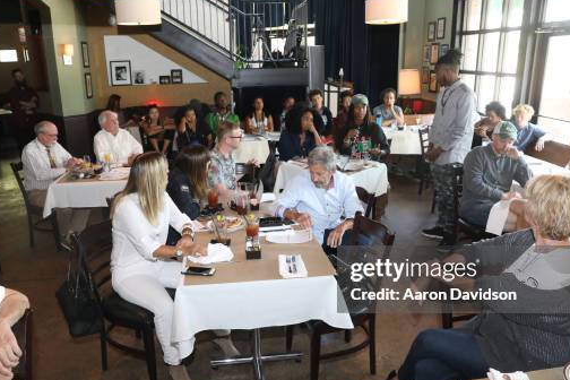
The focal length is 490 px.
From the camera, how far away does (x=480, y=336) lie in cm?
225

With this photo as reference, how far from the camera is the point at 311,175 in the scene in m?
3.36

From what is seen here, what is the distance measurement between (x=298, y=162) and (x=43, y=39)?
604 centimetres

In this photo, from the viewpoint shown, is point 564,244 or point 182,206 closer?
point 564,244

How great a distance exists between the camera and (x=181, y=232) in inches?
117

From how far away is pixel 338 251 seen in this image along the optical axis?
327 cm

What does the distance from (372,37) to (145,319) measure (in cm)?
930

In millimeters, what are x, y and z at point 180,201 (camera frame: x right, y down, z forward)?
(-706, 81, 3288)

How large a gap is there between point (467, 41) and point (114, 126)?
21.0 ft

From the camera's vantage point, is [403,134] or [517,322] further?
[403,134]

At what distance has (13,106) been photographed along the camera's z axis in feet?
31.0

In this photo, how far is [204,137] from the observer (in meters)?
6.73

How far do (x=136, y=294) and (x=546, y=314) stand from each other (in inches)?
79.6

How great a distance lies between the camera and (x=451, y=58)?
478cm

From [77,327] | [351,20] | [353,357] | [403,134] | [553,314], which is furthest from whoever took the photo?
[351,20]

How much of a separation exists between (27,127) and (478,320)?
9611 millimetres

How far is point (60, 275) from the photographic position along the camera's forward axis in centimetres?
430

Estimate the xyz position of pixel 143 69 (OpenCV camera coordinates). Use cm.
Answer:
(-284, -241, 981)

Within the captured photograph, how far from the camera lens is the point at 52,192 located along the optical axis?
14.4ft

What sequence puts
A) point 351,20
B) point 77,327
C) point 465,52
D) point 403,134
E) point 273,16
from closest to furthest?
point 77,327
point 403,134
point 465,52
point 351,20
point 273,16

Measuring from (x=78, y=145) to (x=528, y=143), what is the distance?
747 cm

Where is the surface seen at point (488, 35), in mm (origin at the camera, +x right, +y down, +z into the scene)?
(3322, -2526, 8171)

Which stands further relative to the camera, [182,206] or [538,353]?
[182,206]
